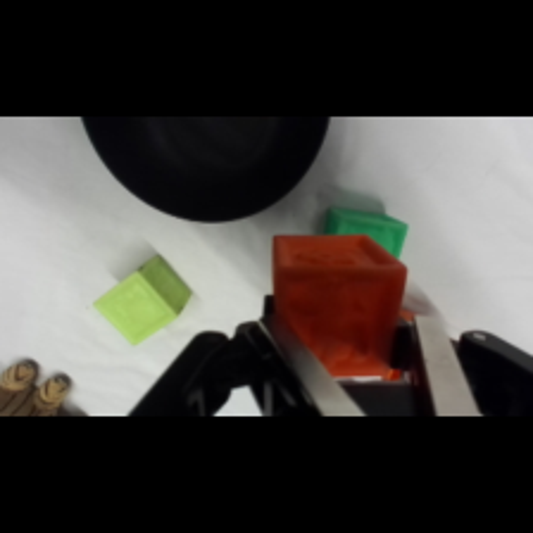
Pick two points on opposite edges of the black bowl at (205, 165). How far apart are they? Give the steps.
Actual size ≈ 14.6 cm
Edge pixels: (108, 168), (308, 168)
Size in the image = 308 - 108 = 200 px
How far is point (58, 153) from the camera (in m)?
0.27
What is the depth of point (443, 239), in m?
0.28
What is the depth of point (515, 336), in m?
0.31
